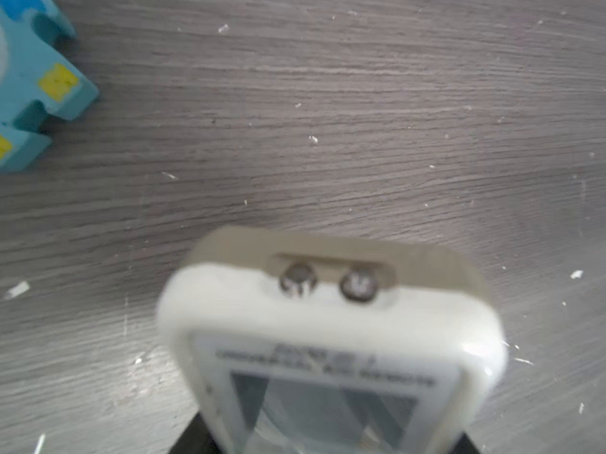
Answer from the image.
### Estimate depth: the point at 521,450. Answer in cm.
23.7 centimeters

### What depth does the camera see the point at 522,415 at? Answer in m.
0.230 meters

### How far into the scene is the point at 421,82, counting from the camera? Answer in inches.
6.2 inches

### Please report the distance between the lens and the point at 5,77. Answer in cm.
9.3 centimeters

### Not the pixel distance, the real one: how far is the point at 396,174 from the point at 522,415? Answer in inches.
7.9 inches

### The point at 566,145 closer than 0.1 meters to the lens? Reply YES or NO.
NO

